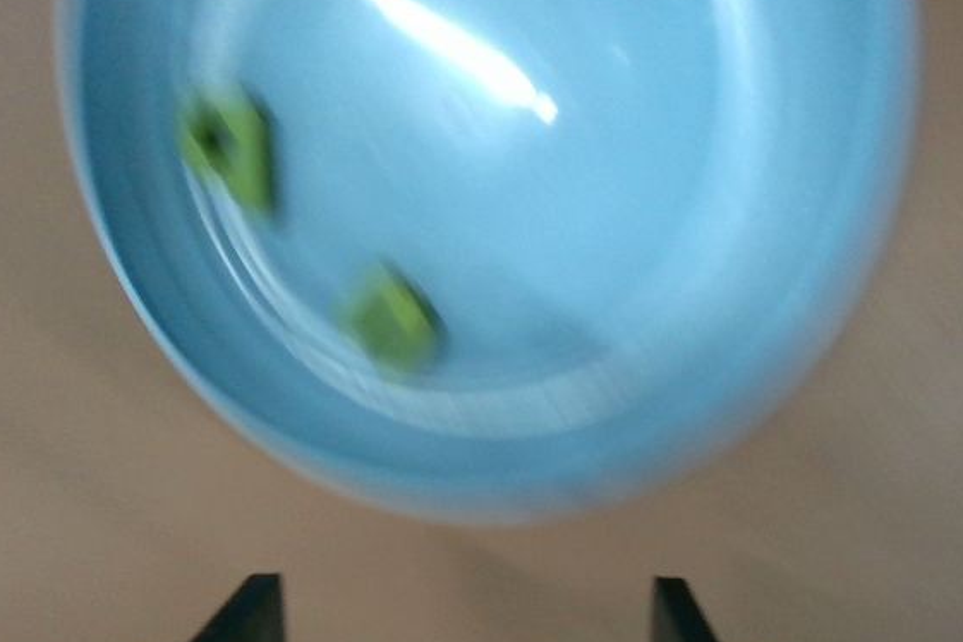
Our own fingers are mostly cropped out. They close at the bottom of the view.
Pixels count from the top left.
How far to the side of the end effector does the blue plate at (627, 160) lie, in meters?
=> 0.040 meters right
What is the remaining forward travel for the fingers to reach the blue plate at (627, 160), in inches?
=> roughly 0.5 inches
